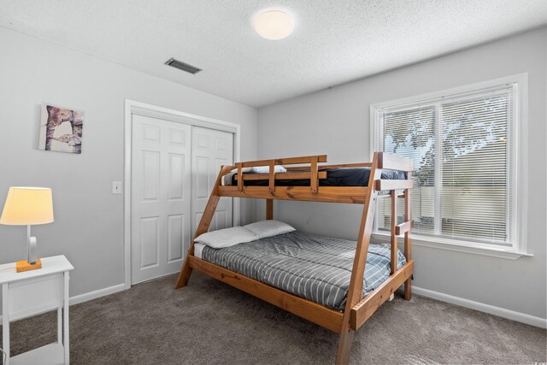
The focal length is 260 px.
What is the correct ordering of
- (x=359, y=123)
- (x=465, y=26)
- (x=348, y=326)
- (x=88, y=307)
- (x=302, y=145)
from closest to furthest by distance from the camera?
(x=348, y=326)
(x=465, y=26)
(x=88, y=307)
(x=359, y=123)
(x=302, y=145)

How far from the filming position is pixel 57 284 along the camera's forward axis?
155 centimetres

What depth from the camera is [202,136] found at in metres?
3.49

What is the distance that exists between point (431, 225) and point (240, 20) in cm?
256

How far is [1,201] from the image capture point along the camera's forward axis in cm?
202

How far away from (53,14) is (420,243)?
3.68m

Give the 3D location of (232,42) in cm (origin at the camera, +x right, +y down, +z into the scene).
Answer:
(-36, -122, 223)

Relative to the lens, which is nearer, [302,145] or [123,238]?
[123,238]

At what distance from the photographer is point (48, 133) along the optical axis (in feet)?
7.34

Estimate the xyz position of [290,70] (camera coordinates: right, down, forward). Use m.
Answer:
(0.18, -1.21, 2.78)

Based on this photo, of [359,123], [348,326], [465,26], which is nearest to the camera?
[348,326]

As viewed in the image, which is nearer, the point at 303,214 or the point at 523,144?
the point at 523,144

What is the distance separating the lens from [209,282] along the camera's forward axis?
2.90 meters

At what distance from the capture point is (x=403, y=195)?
2508 mm

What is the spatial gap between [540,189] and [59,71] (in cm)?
417

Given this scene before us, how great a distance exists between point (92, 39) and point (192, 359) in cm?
266

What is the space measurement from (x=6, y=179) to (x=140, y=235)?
124 cm

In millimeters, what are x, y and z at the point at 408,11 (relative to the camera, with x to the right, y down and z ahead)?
(954, -1204, 1807)

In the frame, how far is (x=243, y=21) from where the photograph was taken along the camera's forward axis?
195 cm

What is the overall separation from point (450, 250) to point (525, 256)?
502 millimetres

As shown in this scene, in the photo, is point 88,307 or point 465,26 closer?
point 465,26

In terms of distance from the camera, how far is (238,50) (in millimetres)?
2352

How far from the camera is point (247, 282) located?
2.16 metres
